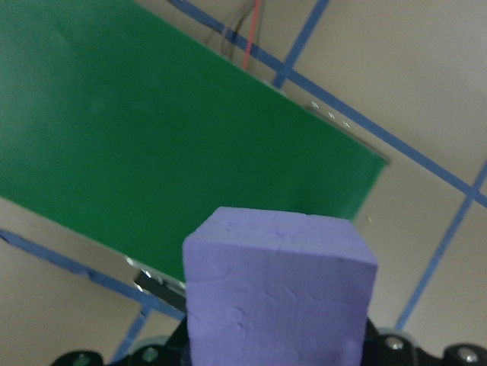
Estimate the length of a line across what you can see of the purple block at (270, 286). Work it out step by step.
Real size: about 5.7 cm
Opposite edges: (186, 286), (372, 286)
Size in the image = 372 - 186 = 186 px
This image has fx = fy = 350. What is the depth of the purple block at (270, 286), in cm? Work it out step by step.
Distance from the camera = focal length * real size / size in the image = 350 * 5.7 / 186 = 10.7 cm
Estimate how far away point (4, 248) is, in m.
0.286
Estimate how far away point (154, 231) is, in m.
0.240
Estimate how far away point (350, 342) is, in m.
0.111
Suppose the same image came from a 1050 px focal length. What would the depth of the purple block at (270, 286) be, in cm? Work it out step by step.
Distance from the camera = focal length * real size / size in the image = 1050 * 5.7 / 186 = 32.2 cm
